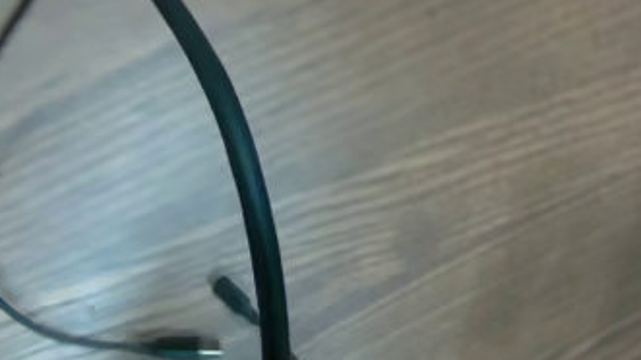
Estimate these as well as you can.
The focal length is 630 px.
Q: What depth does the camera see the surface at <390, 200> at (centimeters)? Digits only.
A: 41.9
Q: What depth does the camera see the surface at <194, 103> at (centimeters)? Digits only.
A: 39.3
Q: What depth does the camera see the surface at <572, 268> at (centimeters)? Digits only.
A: 44.8
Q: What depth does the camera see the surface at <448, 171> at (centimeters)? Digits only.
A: 43.3
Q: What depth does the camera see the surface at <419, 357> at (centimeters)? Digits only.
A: 40.9
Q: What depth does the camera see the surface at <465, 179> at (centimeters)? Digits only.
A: 43.5
